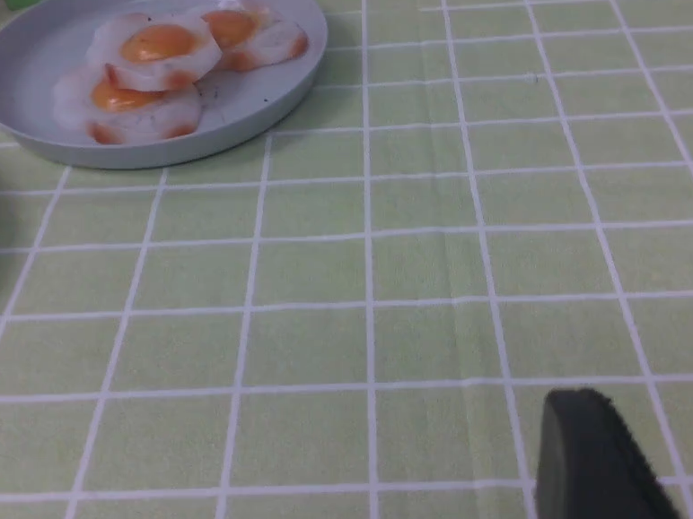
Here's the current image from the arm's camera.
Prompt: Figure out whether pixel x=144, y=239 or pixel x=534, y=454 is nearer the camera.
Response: Pixel x=534, y=454

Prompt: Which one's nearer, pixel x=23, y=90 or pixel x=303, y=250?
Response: Pixel x=303, y=250

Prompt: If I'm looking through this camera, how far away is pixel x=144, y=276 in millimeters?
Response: Around 337 millimeters

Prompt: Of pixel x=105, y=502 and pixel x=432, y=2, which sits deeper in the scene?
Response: Pixel x=432, y=2

